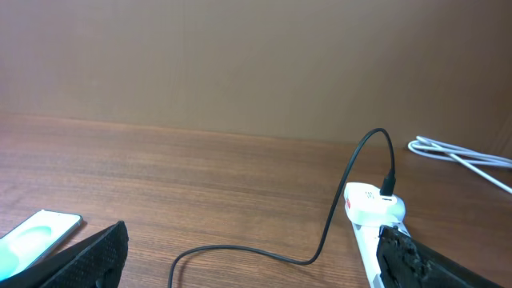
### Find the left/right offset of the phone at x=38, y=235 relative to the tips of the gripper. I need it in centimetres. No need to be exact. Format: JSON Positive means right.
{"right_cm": -27}

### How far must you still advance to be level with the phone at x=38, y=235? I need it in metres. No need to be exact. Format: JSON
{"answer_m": 0.17}

